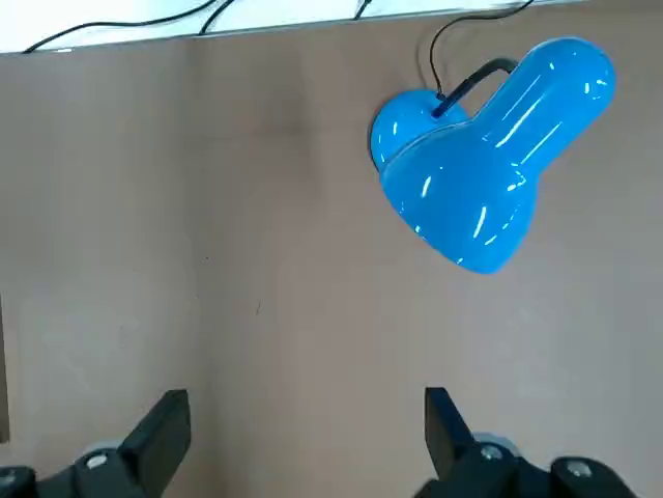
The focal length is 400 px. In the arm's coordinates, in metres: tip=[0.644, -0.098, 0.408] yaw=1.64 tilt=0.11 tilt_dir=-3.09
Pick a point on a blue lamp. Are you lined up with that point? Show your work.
Blue lamp: pixel (487, 175)
Going straight down, the gripper lands at: (327, 287)
Offset right in the picture ≈ 0.097 m
Offset up in the picture ≈ 0.096 m
Picture right, in the arm's axes = (cos(yaw), sin(yaw)) = (cos(1.64), sin(1.64)) = (-0.069, 0.998)
Picture up, in the arm's axes = (-sin(yaw), cos(yaw)) = (-0.998, -0.069)
Move = offset right × picture right + offset up × picture up = 0.097 × (-0.069, 0.998) + 0.096 × (-0.998, -0.069) = (-0.103, 0.090) m
Goal = tip + move = (0.644, -0.098) + (-0.103, 0.090) = (0.541, -0.008) m
Length of the move = √((-0.103)² + 0.090²) = 0.137 m
Lined up (within 0.02 m)? 0.137 ≥ 0.02, so no
